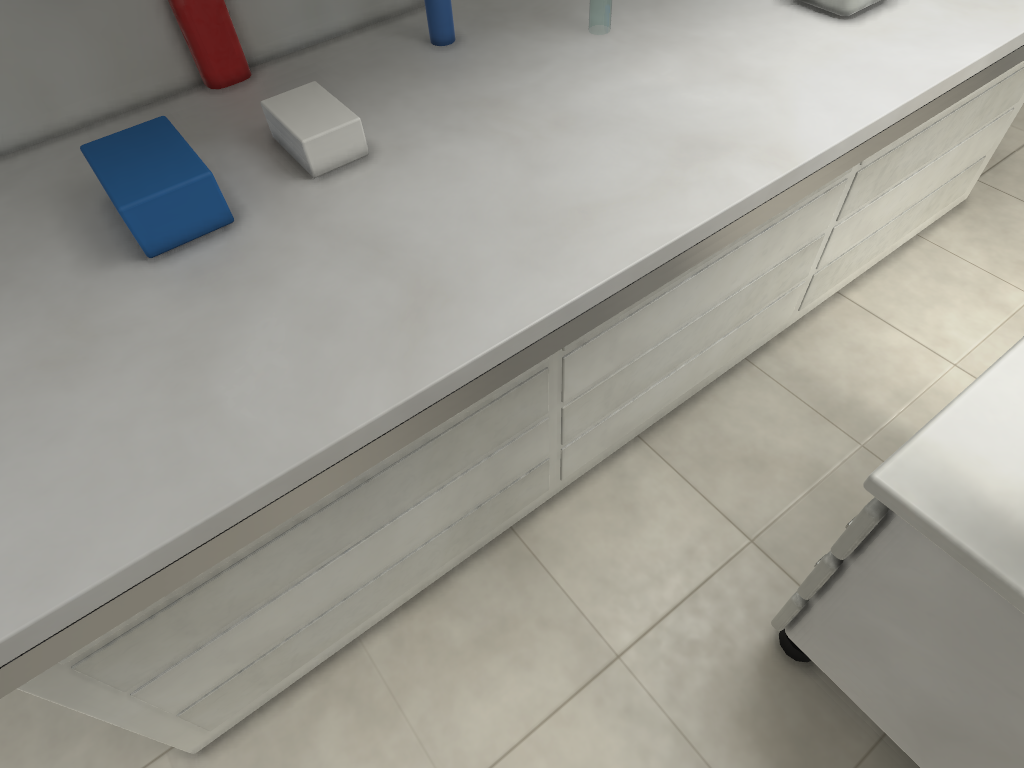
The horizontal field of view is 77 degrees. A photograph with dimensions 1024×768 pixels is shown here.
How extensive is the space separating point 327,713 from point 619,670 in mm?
725

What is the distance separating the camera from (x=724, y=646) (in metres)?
1.625

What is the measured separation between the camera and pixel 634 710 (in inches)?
60.84

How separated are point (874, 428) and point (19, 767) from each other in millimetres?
2470

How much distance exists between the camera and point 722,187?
1.304m

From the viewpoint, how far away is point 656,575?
1746mm

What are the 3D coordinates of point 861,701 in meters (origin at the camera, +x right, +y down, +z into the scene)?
(0.766, 0.696, 1.413)

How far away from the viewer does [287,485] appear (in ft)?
3.161

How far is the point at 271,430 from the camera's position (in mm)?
989

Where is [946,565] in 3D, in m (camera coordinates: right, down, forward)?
(0.680, 0.284, 1.008)

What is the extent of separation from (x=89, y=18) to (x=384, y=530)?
4.386 feet

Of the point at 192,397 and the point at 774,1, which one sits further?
the point at 774,1

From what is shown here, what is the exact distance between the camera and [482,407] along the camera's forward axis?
135.5 cm

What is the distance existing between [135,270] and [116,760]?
117.6 cm

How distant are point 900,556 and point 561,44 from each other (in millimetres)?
1454

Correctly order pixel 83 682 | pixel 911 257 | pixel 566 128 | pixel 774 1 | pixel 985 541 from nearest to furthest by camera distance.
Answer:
1. pixel 985 541
2. pixel 83 682
3. pixel 566 128
4. pixel 774 1
5. pixel 911 257

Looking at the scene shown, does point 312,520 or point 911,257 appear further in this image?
point 911,257

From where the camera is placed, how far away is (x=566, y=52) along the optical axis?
5.553 ft

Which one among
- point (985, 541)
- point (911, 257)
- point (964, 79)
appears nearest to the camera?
point (985, 541)

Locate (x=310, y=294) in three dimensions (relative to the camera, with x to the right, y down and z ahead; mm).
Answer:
(-366, -163, 1172)

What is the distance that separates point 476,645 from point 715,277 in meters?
1.124

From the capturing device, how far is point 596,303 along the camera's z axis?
3.877 ft

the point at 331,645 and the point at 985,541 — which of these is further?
the point at 331,645
